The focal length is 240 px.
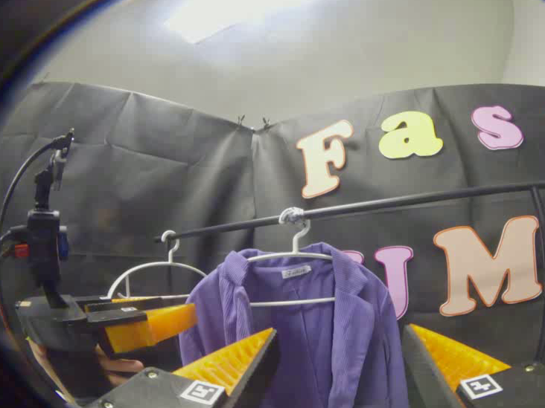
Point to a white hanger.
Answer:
[292, 256]

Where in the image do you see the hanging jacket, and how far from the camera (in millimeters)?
(307, 345), 359 millimeters

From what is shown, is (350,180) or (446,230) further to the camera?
(350,180)

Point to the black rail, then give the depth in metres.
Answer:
[381, 203], 0.368 metres

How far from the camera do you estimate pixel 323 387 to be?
12.74 inches

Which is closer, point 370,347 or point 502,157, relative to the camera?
point 370,347

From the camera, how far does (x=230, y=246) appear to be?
831 millimetres

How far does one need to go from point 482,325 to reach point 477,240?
30.2 cm

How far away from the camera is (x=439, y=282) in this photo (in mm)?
521

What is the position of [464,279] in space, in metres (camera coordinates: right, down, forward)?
(0.532, 0.234, 0.472)

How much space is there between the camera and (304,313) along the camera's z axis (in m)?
0.381

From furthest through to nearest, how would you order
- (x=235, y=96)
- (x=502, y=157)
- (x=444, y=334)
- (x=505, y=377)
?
(x=235, y=96)
(x=502, y=157)
(x=444, y=334)
(x=505, y=377)

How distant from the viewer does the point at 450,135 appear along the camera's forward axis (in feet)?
2.142

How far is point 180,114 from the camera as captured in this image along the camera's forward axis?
970mm

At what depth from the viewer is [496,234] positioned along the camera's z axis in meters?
0.451

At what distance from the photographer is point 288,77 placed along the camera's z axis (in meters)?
1.227

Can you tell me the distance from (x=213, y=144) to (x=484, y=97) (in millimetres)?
1211

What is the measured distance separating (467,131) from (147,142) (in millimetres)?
1199

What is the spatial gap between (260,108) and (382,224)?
1.050 meters

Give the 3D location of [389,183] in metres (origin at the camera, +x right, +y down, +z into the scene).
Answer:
(0.386, -0.086, 0.728)
